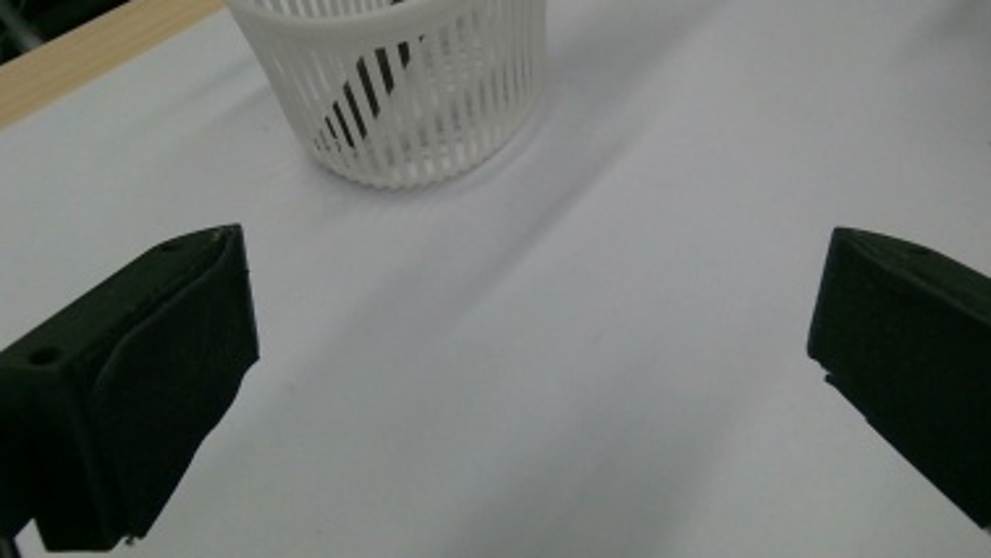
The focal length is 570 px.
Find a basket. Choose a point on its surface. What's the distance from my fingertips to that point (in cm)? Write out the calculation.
Where the fingertips would meet: at (544, 254), depth ≈ 11.2 cm
Basket: at (397, 74), depth ≈ 20.0 cm
Forward = object depth - fingertip depth = 20.0 - 11.2 = 8.8 cm
Right of the fingertips ≈ -4.4 cm
Down from the fingertips ≈ -6.1 cm
Straight-line distance = √(forward² + right² + down²) = √(8.8² + (-4.4)² + (-6.1)²) = 11.6 cm
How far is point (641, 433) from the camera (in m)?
0.187
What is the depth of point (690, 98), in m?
0.279
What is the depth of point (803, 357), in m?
0.200
